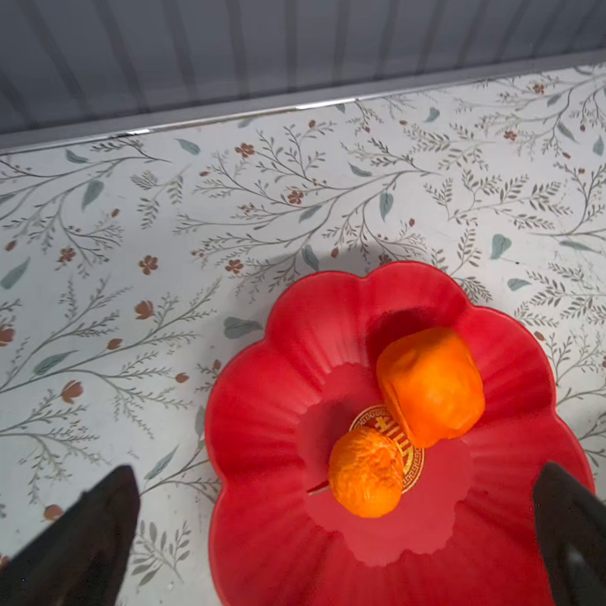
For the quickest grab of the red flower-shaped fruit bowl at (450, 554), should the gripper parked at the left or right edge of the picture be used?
right
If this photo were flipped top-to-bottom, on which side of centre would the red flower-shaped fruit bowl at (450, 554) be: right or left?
right
